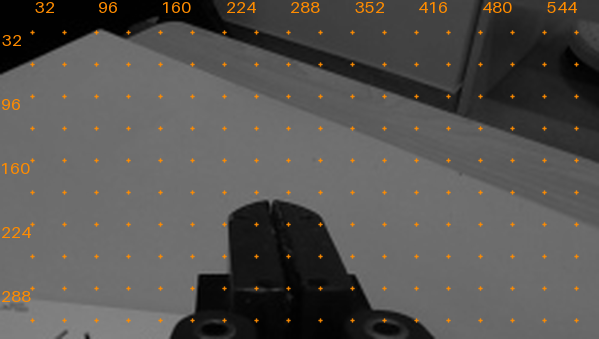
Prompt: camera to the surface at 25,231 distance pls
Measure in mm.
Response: 312 mm

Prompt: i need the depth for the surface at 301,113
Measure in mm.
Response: 422 mm

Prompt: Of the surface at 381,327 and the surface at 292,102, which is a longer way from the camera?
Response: the surface at 292,102

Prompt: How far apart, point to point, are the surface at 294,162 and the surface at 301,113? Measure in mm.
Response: 62 mm

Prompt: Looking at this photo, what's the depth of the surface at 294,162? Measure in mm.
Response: 373 mm

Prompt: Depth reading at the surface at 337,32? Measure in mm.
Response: 1590 mm

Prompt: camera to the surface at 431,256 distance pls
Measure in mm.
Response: 307 mm

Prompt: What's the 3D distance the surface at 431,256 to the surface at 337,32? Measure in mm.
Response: 1359 mm

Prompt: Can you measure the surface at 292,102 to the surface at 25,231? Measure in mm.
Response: 253 mm

